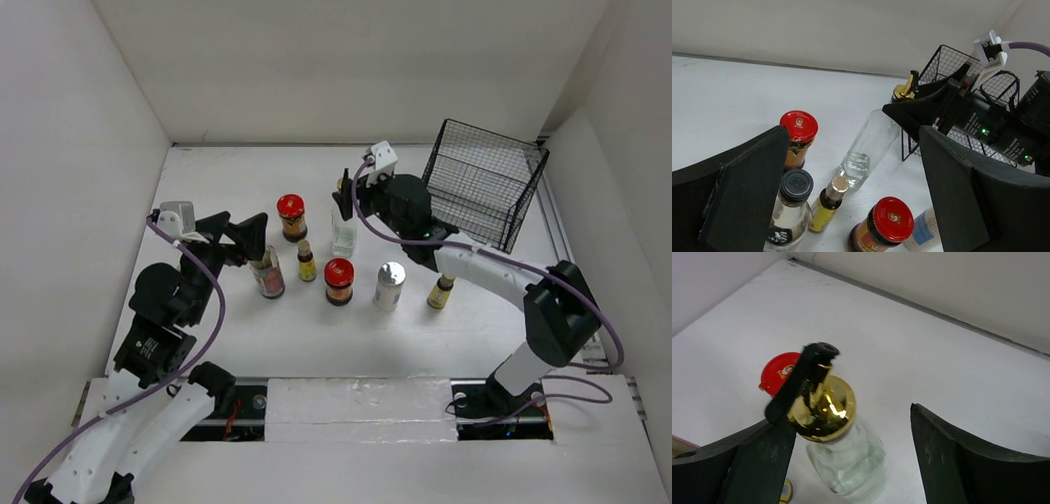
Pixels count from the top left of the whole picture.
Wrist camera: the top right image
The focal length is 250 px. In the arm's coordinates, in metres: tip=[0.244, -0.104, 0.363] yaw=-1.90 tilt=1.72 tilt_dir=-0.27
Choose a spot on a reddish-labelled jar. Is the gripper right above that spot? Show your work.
Reddish-labelled jar: pixel (796, 153)
Where the gripper would land: (794, 243)
Error right in the image ≈ -0.016 m
Error up in the image ≈ 0.166 m
Image right, in the arm's axes = (cos(yaw), sin(yaw)) = (cos(-1.90), sin(-1.90)) = (-0.323, -0.946)
Image up, in the arm's axes = (-sin(yaw), cos(yaw)) = (0.946, -0.323)
Move = error right × image right + error up × image up = -0.016 × (-0.323, -0.946) + 0.166 × (0.946, -0.323) = (0.162, -0.038) m
New position = tip + move = (0.244, -0.104) + (0.162, -0.038) = (0.406, -0.142) m
Length of the move = √(0.162² + (-0.038)²) = 0.166 m
Lined up (within 0.02 m)? 0.166 ≥ 0.02, so no
